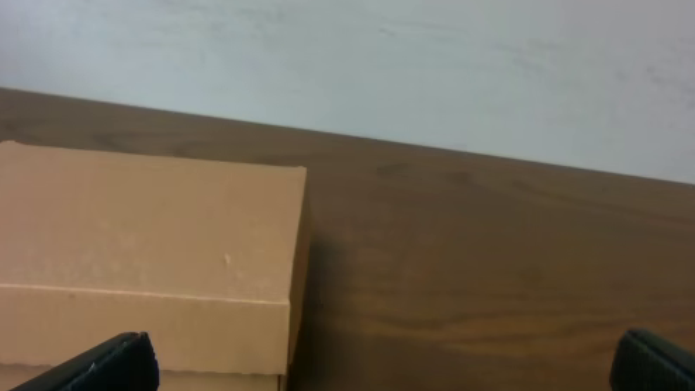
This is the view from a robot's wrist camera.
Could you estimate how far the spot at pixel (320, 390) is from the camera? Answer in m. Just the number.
0.279

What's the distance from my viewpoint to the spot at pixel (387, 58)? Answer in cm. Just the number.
57.2

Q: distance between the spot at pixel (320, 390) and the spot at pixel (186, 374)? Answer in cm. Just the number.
8.8

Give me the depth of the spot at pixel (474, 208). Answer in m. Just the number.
0.489

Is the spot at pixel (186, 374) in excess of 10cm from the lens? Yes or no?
yes

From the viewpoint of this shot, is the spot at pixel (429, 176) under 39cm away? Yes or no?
no

